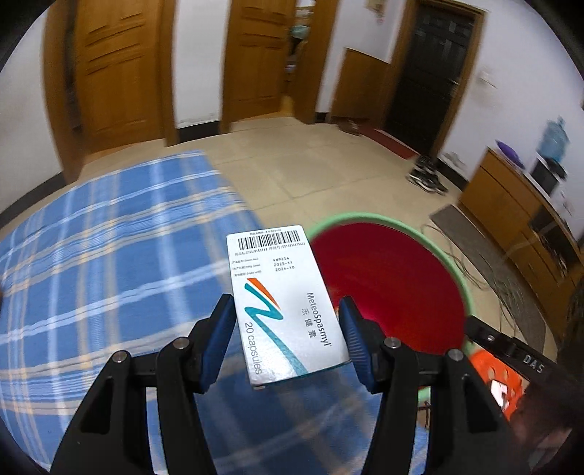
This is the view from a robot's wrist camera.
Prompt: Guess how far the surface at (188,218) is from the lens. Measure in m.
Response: 0.225 m

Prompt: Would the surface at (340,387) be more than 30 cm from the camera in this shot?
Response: no

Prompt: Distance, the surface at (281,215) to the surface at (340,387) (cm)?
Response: 98.6 cm

